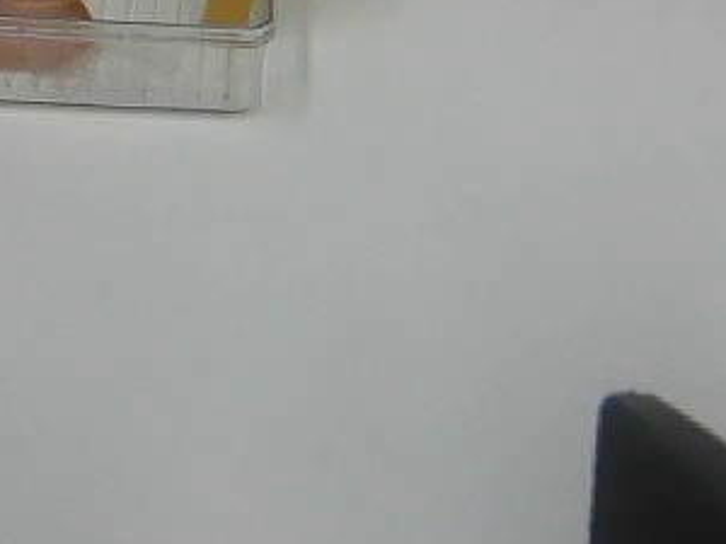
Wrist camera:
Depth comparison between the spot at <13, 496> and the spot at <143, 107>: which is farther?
The spot at <143, 107>.
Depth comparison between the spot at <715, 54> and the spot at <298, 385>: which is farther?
The spot at <715, 54>.
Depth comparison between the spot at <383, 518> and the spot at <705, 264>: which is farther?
The spot at <705, 264>.
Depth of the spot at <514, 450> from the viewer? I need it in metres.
0.397 m.
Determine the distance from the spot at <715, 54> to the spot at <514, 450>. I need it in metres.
0.212 m.
